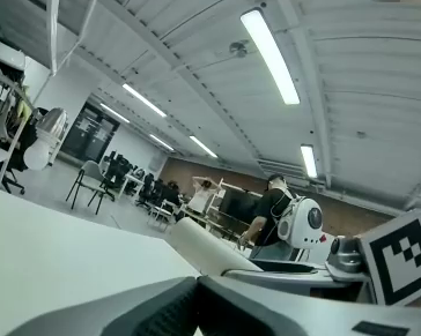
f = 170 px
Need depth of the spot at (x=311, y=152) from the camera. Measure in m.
2.80
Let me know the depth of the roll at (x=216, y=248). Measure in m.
0.17
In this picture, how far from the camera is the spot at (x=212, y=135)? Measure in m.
4.96
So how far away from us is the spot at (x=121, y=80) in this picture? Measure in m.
3.70
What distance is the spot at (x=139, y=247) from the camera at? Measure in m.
0.49
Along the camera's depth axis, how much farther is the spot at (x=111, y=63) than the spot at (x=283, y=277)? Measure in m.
3.19
